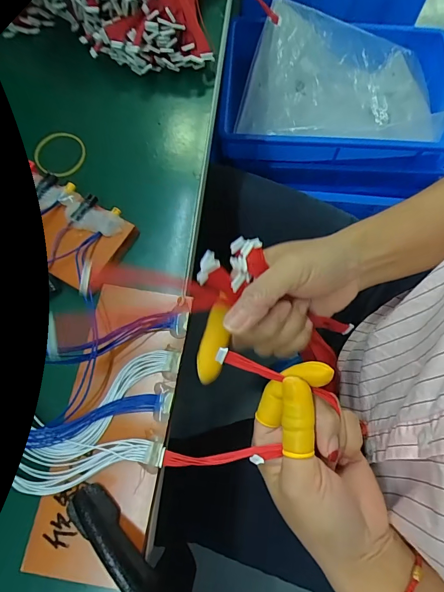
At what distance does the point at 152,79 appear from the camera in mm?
391

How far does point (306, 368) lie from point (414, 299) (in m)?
0.115

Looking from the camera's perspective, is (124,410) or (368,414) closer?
(124,410)

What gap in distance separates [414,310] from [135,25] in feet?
1.198

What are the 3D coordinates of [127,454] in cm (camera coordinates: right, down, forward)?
(-6.4, 10.9, 24.9)

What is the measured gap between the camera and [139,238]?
32.4cm

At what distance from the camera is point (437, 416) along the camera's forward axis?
20.4cm

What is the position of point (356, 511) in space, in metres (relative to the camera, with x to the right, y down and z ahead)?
(0.086, 0.138, 0.228)

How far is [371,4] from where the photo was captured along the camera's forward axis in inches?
38.51

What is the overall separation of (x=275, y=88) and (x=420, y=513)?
71.8cm

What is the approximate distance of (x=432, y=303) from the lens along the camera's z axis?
0.855 feet

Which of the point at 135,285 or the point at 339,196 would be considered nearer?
the point at 135,285

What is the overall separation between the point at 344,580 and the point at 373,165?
0.676 meters

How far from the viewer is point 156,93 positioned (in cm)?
39.7

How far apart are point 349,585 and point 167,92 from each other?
1.481 feet

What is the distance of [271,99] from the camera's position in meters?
0.709

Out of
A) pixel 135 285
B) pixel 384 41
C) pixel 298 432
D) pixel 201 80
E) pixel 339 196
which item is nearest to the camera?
pixel 298 432

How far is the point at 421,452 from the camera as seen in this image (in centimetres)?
21.3

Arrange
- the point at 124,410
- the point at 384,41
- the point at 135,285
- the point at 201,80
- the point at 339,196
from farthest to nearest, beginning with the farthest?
the point at 384,41 > the point at 339,196 > the point at 201,80 > the point at 135,285 > the point at 124,410

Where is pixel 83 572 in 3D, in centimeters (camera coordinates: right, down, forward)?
(-8.7, 17.5, 22.8)

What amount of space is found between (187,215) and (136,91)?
0.169 metres

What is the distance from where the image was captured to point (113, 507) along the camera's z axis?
239mm

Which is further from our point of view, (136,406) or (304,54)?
(304,54)
